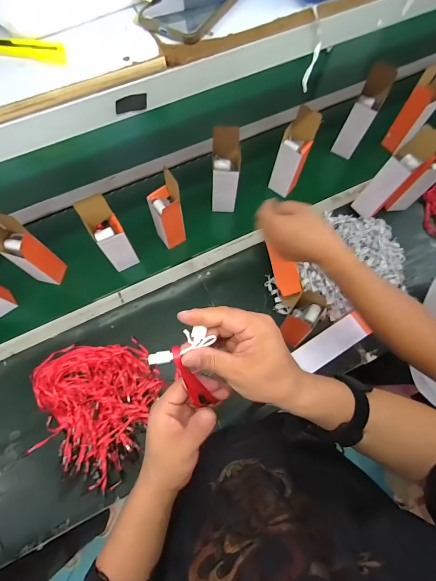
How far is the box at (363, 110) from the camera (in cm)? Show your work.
Endpoints: (388, 63), (341, 157)
True span ≈ 30.1 cm
Apparent span = √((388 - 341)² + (157 - 63)²) = 105 px
Focal length ≈ 310 px
Distance = focal length · true span / apparent span = 310 · 30.1 / 105 = 88.9 cm
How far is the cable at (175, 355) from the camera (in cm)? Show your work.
Endpoints: (197, 326), (197, 407)
True span ≈ 8.7 cm
Apparent span = 407 - 326 = 81 px
Distance = focal length · true span / apparent span = 310 · 8.7 / 81 = 33.3 cm
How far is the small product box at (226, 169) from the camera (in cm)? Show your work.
Endpoints: (227, 126), (226, 212)
True span ≈ 22.3 cm
Apparent span = √((227 - 226)² + (212 - 126)²) = 86 px
Distance = focal length · true span / apparent span = 310 · 22.3 / 86 = 80.4 cm
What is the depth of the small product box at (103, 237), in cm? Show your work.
Endpoints: (86, 198), (128, 268)
True span ≈ 19.7 cm
Apparent span = √((128 - 86)² + (268 - 198)²) = 82 px
Distance = focal length · true span / apparent span = 310 · 19.7 / 82 = 74.5 cm
